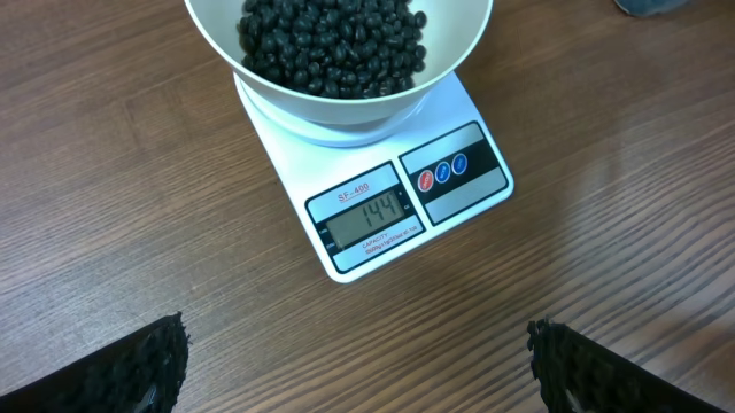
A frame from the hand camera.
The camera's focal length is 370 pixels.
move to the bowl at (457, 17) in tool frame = 5.5 centimeters right, then 7.7 centimeters up, then 18.9 centimeters forward
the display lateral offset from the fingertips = 0.7 centimeters right
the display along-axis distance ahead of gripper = 15.6 centimeters
